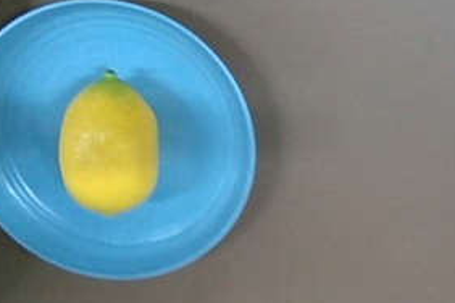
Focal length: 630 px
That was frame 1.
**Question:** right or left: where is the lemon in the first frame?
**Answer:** left

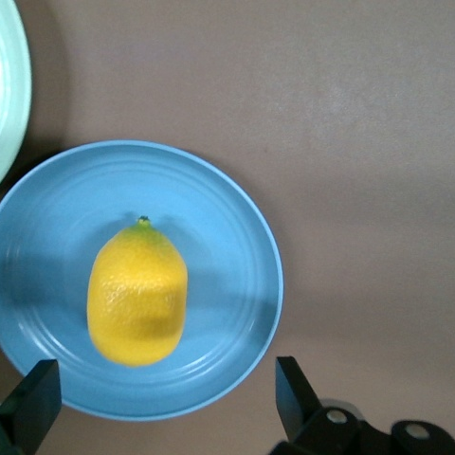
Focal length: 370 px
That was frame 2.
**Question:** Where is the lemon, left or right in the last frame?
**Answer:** left

